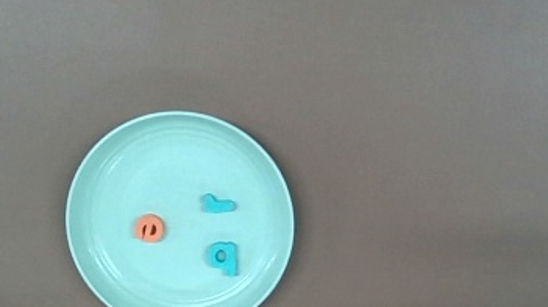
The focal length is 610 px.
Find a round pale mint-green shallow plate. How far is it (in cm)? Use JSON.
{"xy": [156, 165], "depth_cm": 53.4}
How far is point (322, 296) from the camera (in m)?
0.567
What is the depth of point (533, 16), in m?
0.505
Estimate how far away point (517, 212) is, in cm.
54.5
